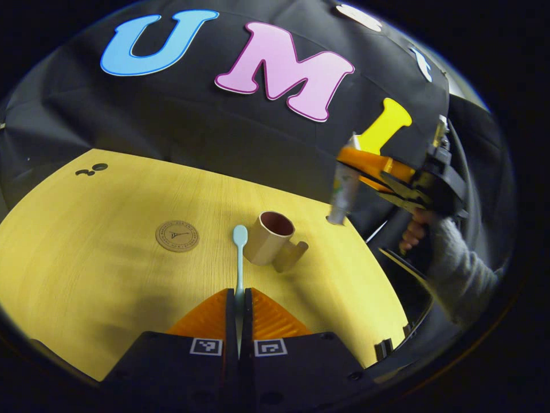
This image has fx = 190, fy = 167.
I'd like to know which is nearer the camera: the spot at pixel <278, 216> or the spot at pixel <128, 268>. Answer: The spot at pixel <128, 268>.
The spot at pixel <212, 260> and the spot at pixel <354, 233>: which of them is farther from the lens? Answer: The spot at pixel <354, 233>.
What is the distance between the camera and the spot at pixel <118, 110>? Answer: 327 millimeters.
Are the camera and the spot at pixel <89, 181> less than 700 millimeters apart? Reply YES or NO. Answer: YES.
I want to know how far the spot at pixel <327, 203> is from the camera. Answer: 825 millimeters.
